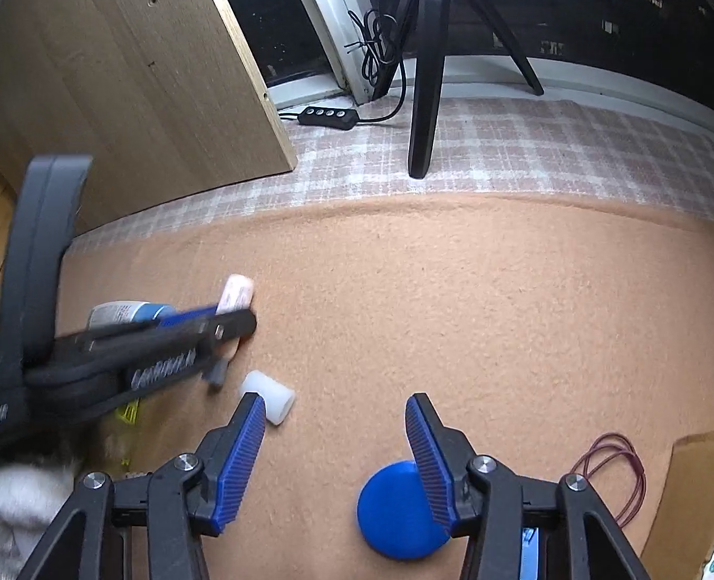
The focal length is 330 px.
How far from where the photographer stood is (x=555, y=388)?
13.5 centimetres

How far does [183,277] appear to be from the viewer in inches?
9.54

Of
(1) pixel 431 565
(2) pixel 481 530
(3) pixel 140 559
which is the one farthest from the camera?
(3) pixel 140 559

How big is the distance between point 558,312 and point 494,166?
11.8 cm

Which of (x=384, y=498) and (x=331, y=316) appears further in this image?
(x=331, y=316)

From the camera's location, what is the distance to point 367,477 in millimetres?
140

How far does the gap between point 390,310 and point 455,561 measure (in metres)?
0.14

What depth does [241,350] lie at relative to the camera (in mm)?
193

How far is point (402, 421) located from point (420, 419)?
0.177ft

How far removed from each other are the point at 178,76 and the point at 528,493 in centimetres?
32.2

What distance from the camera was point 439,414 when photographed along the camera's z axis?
146mm

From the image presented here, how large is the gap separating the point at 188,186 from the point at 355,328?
9.45 inches

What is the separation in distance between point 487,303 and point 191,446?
0.648ft

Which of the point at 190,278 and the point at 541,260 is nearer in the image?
the point at 541,260

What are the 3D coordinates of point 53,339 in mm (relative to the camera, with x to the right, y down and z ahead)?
(-116, 16, 83)

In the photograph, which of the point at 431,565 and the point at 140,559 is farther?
the point at 140,559

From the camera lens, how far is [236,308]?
7.13 inches

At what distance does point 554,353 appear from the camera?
143 millimetres

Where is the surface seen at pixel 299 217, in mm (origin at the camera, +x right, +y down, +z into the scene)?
(-41, -53, 231)

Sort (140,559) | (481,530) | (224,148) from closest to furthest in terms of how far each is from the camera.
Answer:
(481,530) < (140,559) < (224,148)

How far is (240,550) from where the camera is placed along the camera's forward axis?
0.13 meters

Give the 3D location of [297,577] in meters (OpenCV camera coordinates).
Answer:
(-0.028, 0.150, 0.119)

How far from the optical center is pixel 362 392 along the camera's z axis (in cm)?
16.2
